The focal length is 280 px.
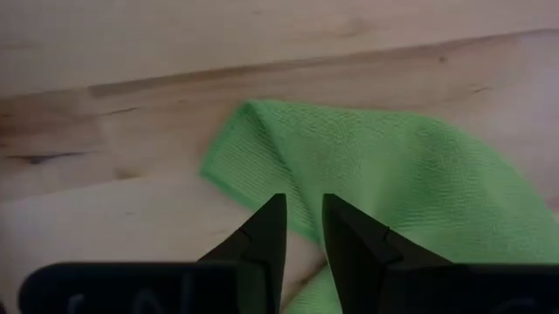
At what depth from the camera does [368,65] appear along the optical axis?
0.511 feet

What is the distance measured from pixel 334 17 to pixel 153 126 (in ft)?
0.35

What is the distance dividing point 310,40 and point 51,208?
6.09 inches

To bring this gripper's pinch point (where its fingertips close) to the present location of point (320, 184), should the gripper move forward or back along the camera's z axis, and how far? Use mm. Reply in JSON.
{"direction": "forward", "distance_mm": 49}

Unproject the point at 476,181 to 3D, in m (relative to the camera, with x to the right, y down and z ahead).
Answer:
(0.120, 0.014, 0.173)

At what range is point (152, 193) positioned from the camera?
0.15 meters

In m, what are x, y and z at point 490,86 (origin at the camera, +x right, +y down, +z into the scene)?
(0.133, -0.047, 0.178)

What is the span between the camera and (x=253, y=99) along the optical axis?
144 mm

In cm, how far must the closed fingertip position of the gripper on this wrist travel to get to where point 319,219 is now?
6.2

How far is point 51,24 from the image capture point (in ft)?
0.39

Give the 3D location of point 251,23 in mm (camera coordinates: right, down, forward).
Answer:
(-14, -66, 136)

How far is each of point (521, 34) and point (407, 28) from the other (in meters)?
0.08

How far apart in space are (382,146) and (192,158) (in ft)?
0.34

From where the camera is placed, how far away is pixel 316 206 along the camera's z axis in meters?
0.16

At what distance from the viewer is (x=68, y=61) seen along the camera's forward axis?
123mm

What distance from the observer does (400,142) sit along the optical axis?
16.1 cm

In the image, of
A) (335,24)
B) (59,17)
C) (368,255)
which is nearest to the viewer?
(368,255)

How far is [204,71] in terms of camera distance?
13.7 cm

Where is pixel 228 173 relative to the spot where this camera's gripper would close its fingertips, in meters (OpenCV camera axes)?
(-0.039, -0.012, 0.044)

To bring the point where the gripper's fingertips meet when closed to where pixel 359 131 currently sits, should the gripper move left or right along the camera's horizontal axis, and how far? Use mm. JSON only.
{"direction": "right", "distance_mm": 32}

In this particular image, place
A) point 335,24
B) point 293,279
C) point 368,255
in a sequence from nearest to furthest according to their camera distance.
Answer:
point 368,255 → point 335,24 → point 293,279

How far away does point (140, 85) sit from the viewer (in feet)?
0.43

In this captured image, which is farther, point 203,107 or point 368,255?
point 203,107

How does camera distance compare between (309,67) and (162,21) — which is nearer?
(162,21)

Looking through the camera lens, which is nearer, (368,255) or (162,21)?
(368,255)
